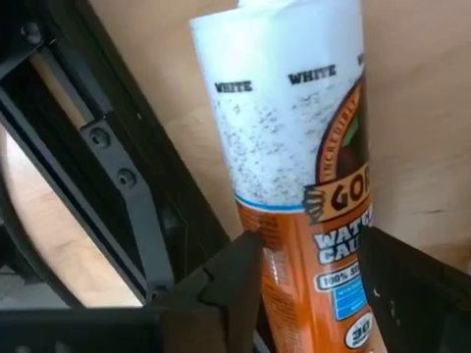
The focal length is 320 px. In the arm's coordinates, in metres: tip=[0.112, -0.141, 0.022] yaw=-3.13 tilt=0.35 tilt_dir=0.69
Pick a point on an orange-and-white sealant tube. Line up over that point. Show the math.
Orange-and-white sealant tube: pixel (299, 186)
Spot straight below the gripper: (307, 235)
Gap right in the image ≈ -0.004 m
Gap up in the image ≈ 0.018 m
Image right, in the arm's axes = (cos(yaw), sin(yaw)) = (cos(-3.13), sin(-3.13)) = (-1.000, -0.012)
Image up, in the arm's axes = (-sin(yaw), cos(yaw)) = (0.012, -1.000)
Move = gap right * image right + gap up * image up = -0.004 * (-1.000, -0.012) + 0.018 * (0.012, -1.000) = (0.004, -0.018) m
New position = tip + move = (0.112, -0.141) + (0.004, -0.018) = (0.116, -0.159) m
Distance to move = sqrt(0.004^2 + (-0.018)^2) = 0.018 m
Lined up already (within 0.02 m)? 0.018 < 0.02, so yes
